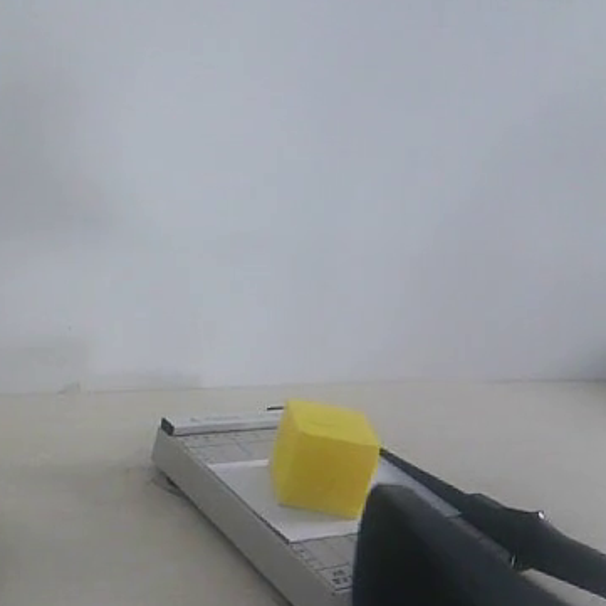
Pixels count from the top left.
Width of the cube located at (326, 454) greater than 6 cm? yes
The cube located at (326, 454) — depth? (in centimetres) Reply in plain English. From the viewpoint of this photo, the cube located at (326, 454) is 58.1 cm away.
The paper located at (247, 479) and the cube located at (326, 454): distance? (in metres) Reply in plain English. Taking depth into account, the paper located at (247, 479) and the cube located at (326, 454) are 0.072 m apart.
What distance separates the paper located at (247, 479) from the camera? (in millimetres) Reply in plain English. The camera sees the paper located at (247, 479) at a depth of 624 mm.
